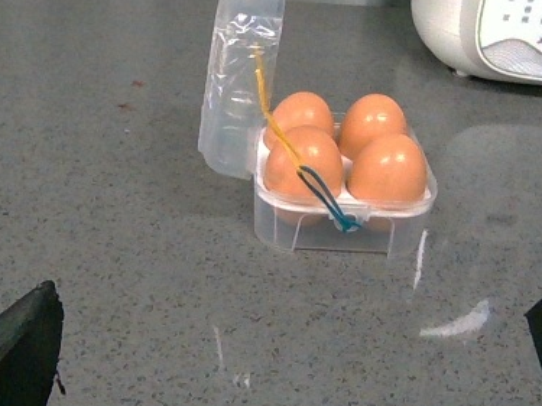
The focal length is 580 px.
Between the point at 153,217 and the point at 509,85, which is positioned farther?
the point at 509,85

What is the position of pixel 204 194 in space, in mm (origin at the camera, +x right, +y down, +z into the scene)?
(-42, -6, 362)

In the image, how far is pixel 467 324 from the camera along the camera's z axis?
28.8 centimetres

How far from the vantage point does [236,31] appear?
25.7 cm

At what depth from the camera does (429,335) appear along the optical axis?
11.01 inches

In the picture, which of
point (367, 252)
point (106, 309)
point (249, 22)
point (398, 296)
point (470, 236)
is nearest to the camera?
point (249, 22)

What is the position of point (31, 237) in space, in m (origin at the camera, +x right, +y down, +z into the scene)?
(-0.134, 0.019, 0.315)

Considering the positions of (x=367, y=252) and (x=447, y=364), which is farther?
(x=367, y=252)

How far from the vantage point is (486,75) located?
52.9 centimetres

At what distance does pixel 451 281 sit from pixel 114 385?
0.592ft

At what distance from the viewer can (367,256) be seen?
325 mm

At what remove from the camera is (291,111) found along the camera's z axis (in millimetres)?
338

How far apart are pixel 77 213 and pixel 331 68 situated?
0.312 m

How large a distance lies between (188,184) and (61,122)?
0.431ft

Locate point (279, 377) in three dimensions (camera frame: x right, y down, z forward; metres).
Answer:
(0.003, 0.075, 0.252)

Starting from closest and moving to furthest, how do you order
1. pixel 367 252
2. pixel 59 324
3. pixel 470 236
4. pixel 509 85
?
1. pixel 59 324
2. pixel 367 252
3. pixel 470 236
4. pixel 509 85

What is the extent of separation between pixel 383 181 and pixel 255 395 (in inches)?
5.10

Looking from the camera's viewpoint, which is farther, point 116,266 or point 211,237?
point 211,237

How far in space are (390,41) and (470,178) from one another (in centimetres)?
28.3

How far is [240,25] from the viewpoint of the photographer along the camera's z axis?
256mm

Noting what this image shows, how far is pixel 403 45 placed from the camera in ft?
2.067

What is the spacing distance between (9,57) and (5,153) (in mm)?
188

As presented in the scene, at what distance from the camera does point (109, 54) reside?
549 mm
